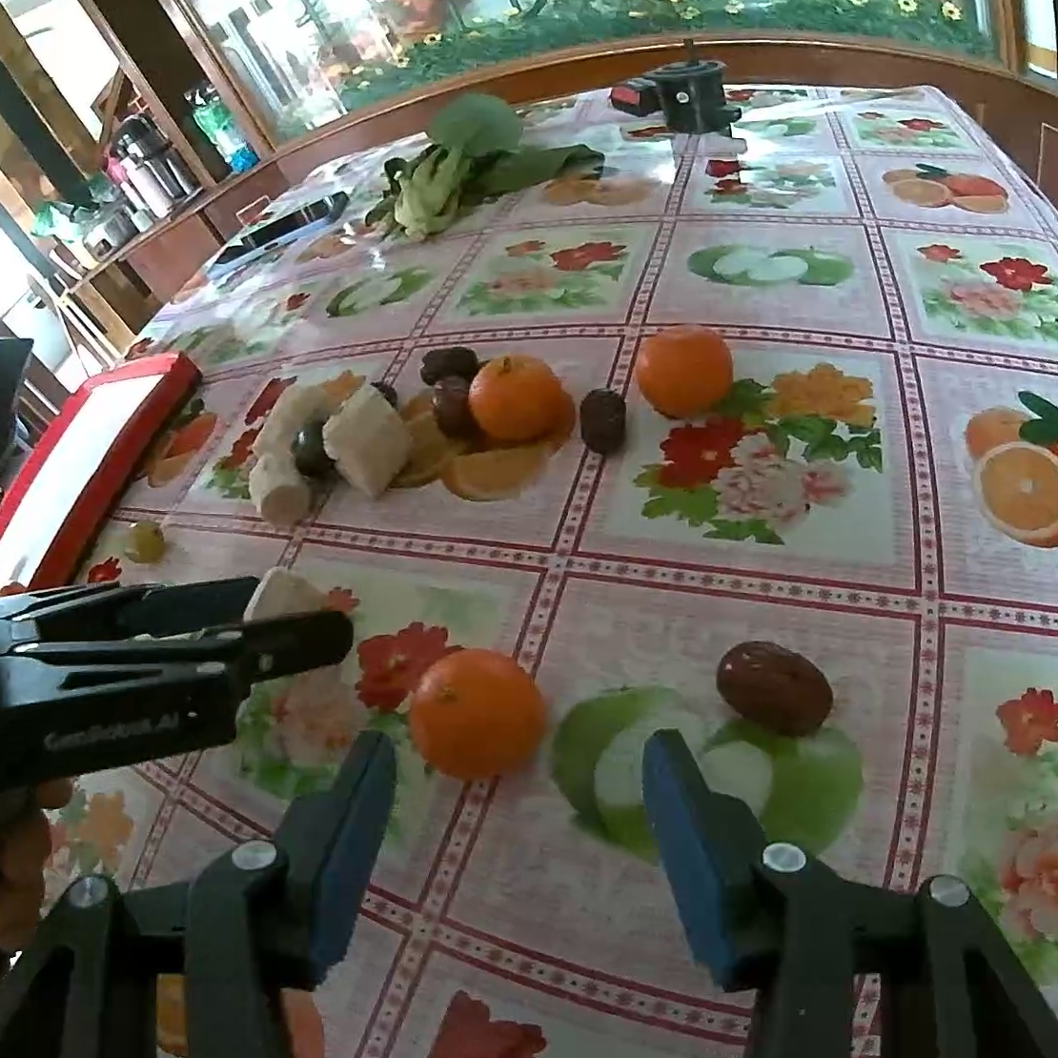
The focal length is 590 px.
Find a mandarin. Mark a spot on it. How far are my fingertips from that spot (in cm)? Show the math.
Where the fingertips would meet: pixel (521, 760), depth ≈ 12.9 cm
Mandarin: pixel (478, 712), depth ≈ 14.6 cm
Ahead = object depth − fingertip depth = 14.6 − 12.9 = 1.7 cm
Right of the fingertips ≈ -1.1 cm
Down from the fingertips ≈ -0.8 cm
Straight-line distance = √(ahead² + right² + down²) = √(1.7² + (-1.1)² + (-0.8)²) = 2.2 cm
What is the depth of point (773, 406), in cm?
19.4
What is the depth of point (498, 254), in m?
0.310
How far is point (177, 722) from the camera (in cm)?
11.5
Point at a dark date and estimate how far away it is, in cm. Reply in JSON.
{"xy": [773, 688], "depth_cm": 13.5}
